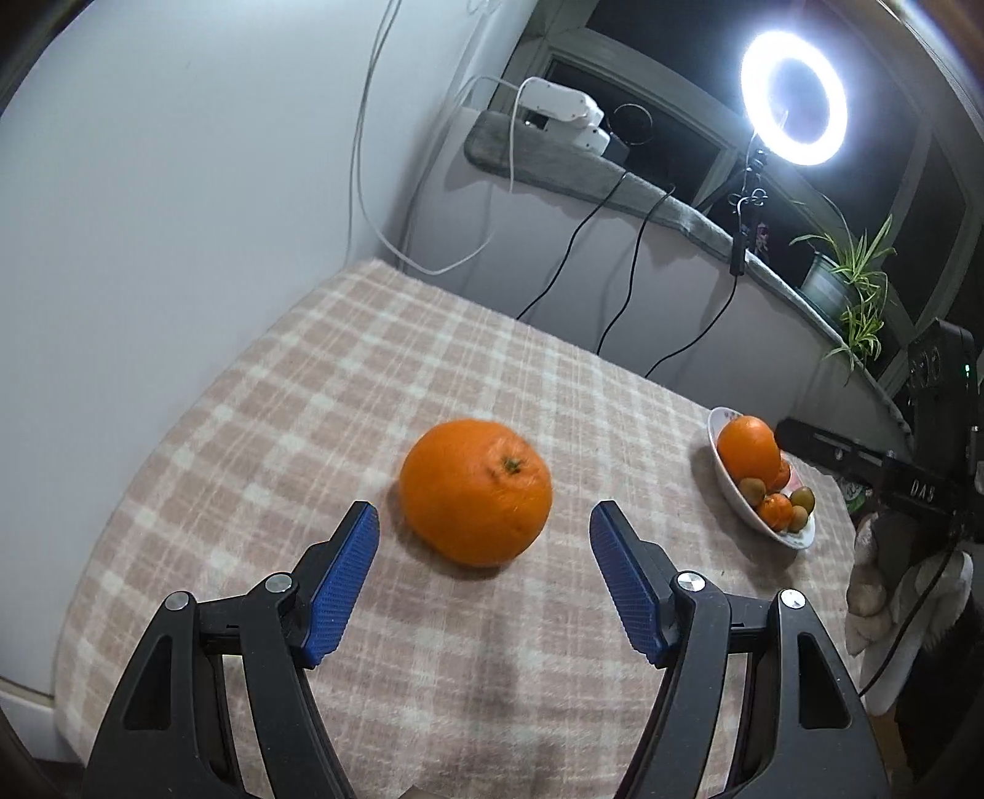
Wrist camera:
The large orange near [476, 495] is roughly 0.068 m across.
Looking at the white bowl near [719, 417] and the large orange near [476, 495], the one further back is the white bowl.
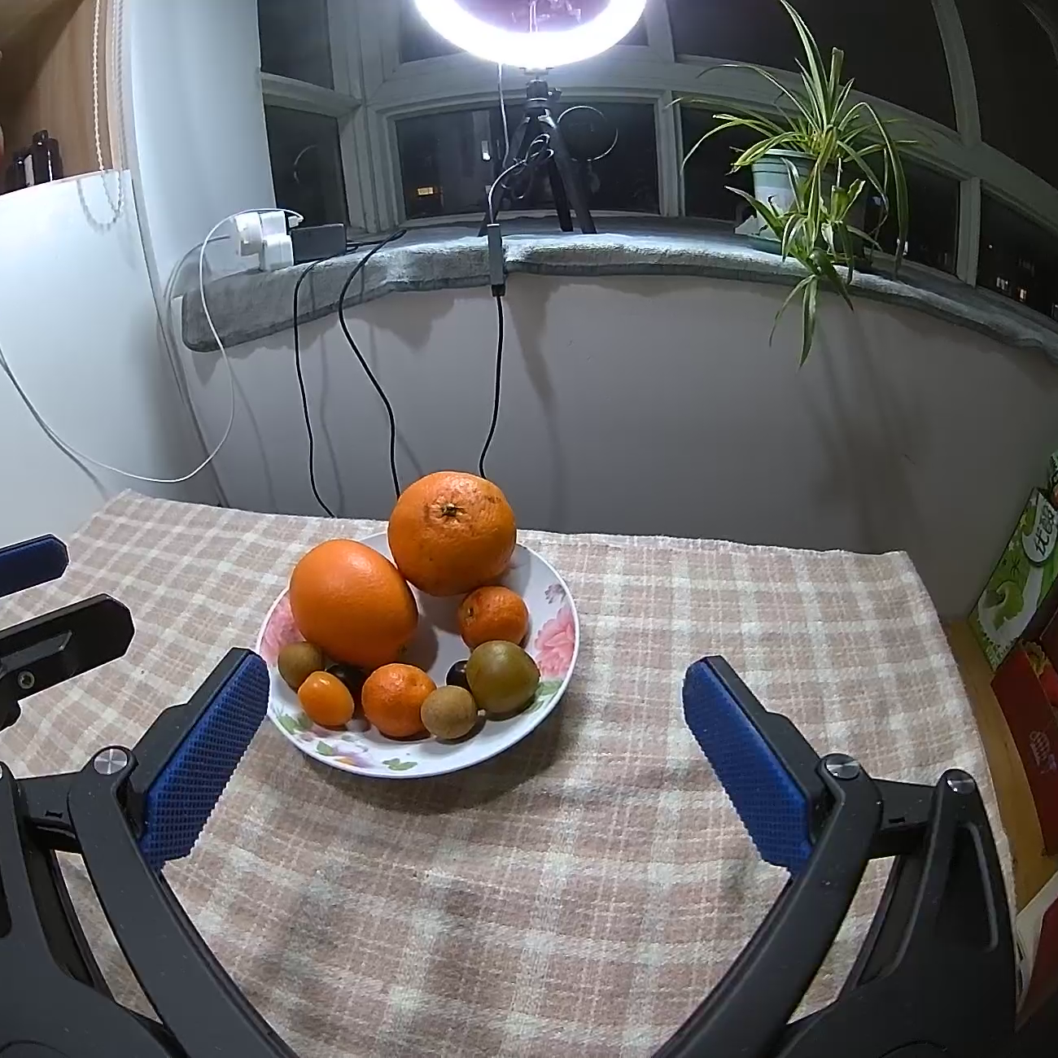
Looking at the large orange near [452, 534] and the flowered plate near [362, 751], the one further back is the large orange.
